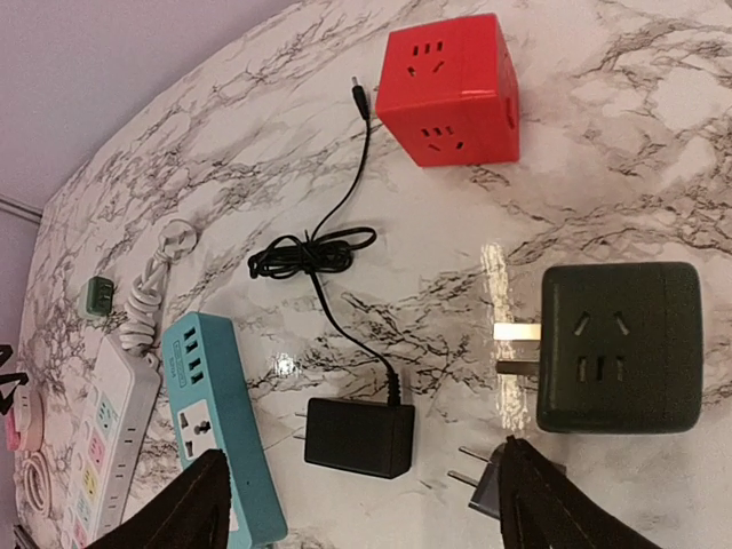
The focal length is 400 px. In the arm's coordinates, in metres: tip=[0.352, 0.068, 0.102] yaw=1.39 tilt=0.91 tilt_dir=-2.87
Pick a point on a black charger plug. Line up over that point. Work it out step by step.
Black charger plug: pixel (358, 437)
Where the gripper would land: (459, 437)
Error right in the picture ≈ -0.041 m
Error up in the picture ≈ 0.002 m
Picture right, in the arm's axes = (cos(yaw), sin(yaw)) = (cos(1.39), sin(1.39)) = (0.180, 0.984)
Picture up, in the arm's axes = (-sin(yaw), cos(yaw)) = (-0.984, 0.180)
Move = error right × picture right + error up × picture up = -0.041 × (0.180, 0.984) + 0.002 × (-0.984, 0.180) = (-0.009, -0.040) m
Goal = tip + move = (0.352, 0.068) + (-0.009, -0.040) = (0.343, 0.028) m
Length of the move = √((-0.009)² + (-0.040)²) = 0.041 m
Lined up before moving (within 0.02 m)? 0.041 ≥ 0.02, so no
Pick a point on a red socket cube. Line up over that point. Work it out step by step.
Red socket cube: pixel (450, 92)
Where the gripper would land: (459, 437)
Error right in the picture ≈ 0.028 m (measured parallel to the ground, though from here the point appears left of the landing spot)
Error up in the picture ≈ 0.142 m
Picture right, in the arm's axes = (cos(yaw), sin(yaw)) = (cos(1.39), sin(1.39)) = (0.180, 0.984)
Picture up, in the arm's axes = (-sin(yaw), cos(yaw)) = (-0.984, 0.180)
Move = error right × picture right + error up × picture up = 0.028 × (0.180, 0.984) + 0.142 × (-0.984, 0.180) = (-0.135, 0.053) m
Goal = tip + move = (0.352, 0.068) + (-0.135, 0.053) = (0.217, 0.121) m
Length of the move = √((-0.135)² + 0.053²) = 0.145 m
Lined up before moving (within 0.02 m)? 0.145 ≥ 0.02, so no
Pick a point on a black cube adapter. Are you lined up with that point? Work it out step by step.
Black cube adapter: pixel (618, 347)
Where the gripper would land: (459, 437)
Error right in the picture ≈ 0.070 m
Error up in the picture ≈ 0.028 m
Picture right, in the arm's axes = (cos(yaw), sin(yaw)) = (cos(1.39), sin(1.39)) = (0.180, 0.984)
Picture up, in the arm's axes = (-sin(yaw), cos(yaw)) = (-0.984, 0.180)
Move = error right × picture right + error up × picture up = 0.070 × (0.180, 0.984) + 0.028 × (-0.984, 0.180) = (-0.015, 0.074) m
Goal = tip + move = (0.352, 0.068) + (-0.015, 0.074) = (0.337, 0.142) m
Length of the move = √((-0.015)² + 0.074²) = 0.076 m
Lined up (within 0.02 m)? 0.076 ≥ 0.02, so no
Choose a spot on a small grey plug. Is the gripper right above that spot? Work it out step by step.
Small grey plug: pixel (483, 480)
Where the gripper would land: (459, 437)
Error right in the picture ≈ 0.016 m
Error up in the picture ≈ -0.017 m
Picture right, in the arm's axes = (cos(yaw), sin(yaw)) = (cos(1.39), sin(1.39)) = (0.180, 0.984)
Picture up, in the arm's axes = (-sin(yaw), cos(yaw)) = (-0.984, 0.180)
Move = error right × picture right + error up × picture up = 0.016 × (0.180, 0.984) + (-0.017) × (-0.984, 0.180) = (0.020, 0.013) m
Goal = tip + move = (0.352, 0.068) + (0.020, 0.013) = (0.372, 0.081) m
Length of the move = √(0.020² + 0.013²) = 0.024 m
Lined up (within 0.02 m)? 0.024 ≥ 0.02, so no
